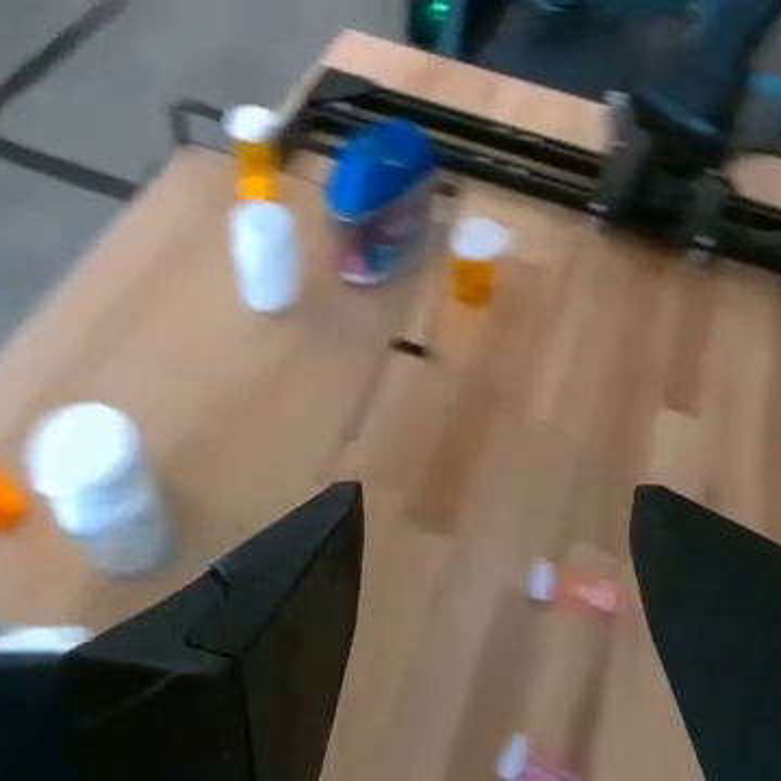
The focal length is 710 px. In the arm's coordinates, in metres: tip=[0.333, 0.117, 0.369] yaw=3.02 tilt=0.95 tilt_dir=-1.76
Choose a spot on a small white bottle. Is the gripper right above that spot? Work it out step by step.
Small white bottle: at (87, 469)
Where the gripper would land: below the picture
Gap right in the picture: about -0.136 m
Gap up in the picture: about 0.083 m
Picture right, in the arm's axes = (cos(yaw), sin(yaw)) = (cos(3.02), sin(3.02)) = (-0.993, 0.121)
Picture up, in the arm's axes = (-sin(yaw), cos(yaw)) = (-0.121, -0.993)
Move = gap right * picture right + gap up * picture up = -0.136 * (-0.993, 0.121) + 0.083 * (-0.121, -0.993) = (0.125, -0.099) m
Target = tip + move = (0.333, 0.117) + (0.125, -0.099) = (0.458, 0.018) m
Length of the move = sqrt(0.125^2 + (-0.099)^2) = 0.159 m
Lined up (within 0.02 m)? 0.159 >= 0.02, so no
